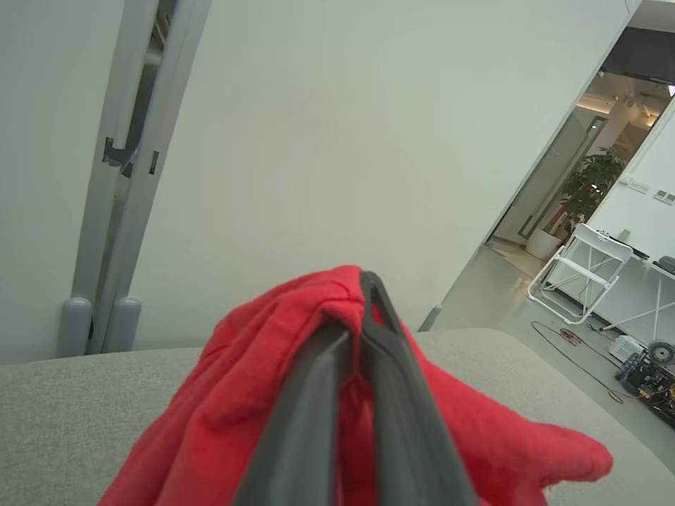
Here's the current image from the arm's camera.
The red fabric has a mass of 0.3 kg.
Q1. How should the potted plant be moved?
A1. Lift it by its pot with a steady grip and keep it upright, rather than pulling on the leaves.

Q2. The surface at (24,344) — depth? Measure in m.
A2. It's 0.54 meters away.

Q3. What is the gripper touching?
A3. It is holding a piece of red cloth.

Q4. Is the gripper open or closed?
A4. The gripper is closed, with its fingertips pinched together on some fabric.

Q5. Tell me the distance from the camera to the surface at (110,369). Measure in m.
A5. About 0.32 meters from the camera.

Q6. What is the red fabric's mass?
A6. The red fabric's mass is 0.3 kg.

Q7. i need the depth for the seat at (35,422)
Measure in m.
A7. It's about 0.25 meters away.

